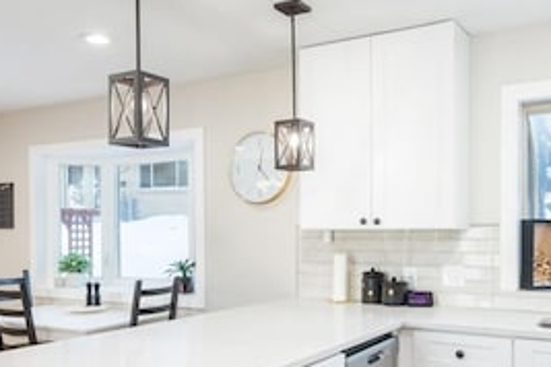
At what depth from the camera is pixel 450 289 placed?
10.6 feet

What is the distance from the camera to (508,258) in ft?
10.2

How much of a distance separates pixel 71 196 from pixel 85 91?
40.6 inches

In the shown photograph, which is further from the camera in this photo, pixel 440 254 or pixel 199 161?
pixel 199 161

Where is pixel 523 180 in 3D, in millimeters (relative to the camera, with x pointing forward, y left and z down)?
(3223, -1343, -8)

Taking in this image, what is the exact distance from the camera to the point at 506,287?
3097mm

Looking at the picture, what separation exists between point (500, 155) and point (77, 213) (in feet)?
11.4

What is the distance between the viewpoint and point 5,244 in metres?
5.28

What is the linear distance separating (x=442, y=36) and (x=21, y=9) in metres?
2.08

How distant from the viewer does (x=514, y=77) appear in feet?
10.5

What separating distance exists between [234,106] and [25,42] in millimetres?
1349

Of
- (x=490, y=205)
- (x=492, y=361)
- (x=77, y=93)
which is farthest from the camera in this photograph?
(x=77, y=93)

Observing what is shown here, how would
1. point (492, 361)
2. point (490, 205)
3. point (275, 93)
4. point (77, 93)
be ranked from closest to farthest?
point (492, 361) < point (490, 205) < point (275, 93) < point (77, 93)

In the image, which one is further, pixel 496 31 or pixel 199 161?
pixel 199 161

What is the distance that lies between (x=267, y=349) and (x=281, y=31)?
73.1 inches

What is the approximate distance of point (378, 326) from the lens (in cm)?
258

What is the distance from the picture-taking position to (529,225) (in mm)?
3129

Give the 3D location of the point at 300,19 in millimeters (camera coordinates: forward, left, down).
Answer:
(3097, -127, -816)

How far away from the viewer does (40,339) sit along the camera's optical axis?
3.68 m

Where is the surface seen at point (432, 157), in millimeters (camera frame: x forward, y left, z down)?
(3080, -808, -124)

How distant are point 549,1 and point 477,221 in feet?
3.70

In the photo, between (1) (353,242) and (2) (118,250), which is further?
(2) (118,250)

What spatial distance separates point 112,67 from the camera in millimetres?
3950
